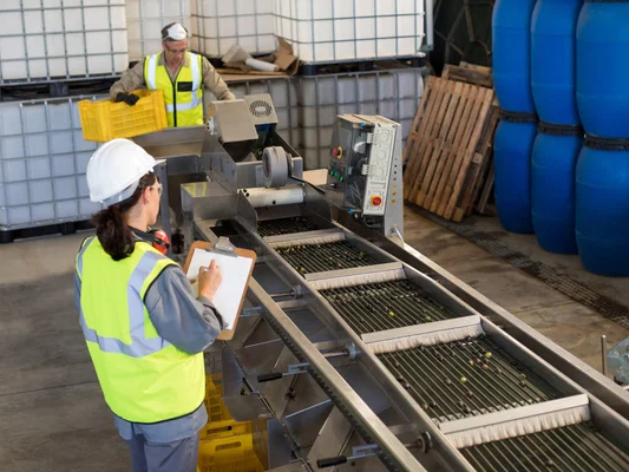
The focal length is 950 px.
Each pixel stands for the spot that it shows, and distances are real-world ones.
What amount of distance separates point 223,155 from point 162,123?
5.05 ft

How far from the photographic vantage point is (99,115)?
6.79 meters

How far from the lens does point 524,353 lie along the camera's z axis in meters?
3.52

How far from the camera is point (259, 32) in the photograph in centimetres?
964

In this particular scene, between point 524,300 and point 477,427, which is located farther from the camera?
point 524,300

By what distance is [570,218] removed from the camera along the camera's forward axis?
750 centimetres

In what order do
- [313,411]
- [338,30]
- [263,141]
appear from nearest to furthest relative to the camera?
1. [313,411]
2. [263,141]
3. [338,30]

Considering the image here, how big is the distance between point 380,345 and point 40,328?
359 cm

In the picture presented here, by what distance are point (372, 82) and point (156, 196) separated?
607 cm

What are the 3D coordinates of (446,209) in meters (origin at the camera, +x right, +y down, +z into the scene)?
(1.22, -0.25, 8.80)

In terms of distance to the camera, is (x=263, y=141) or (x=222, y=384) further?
(x=263, y=141)

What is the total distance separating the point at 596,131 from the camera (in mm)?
6967

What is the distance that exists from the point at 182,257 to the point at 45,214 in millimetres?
2867

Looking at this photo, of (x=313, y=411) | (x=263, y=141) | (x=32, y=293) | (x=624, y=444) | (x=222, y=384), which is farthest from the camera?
(x=32, y=293)

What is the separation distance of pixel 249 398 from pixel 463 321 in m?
0.96

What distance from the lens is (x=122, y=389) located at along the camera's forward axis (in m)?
3.16

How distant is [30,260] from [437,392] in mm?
5463

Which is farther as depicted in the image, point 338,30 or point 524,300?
point 338,30

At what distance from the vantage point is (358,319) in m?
4.06

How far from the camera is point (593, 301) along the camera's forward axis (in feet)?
21.9

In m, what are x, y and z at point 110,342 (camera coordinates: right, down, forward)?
(-0.66, 0.35, 3.09)

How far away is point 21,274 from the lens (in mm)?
7710

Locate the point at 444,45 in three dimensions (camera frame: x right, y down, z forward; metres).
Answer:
(1.51, -2.21, 11.02)
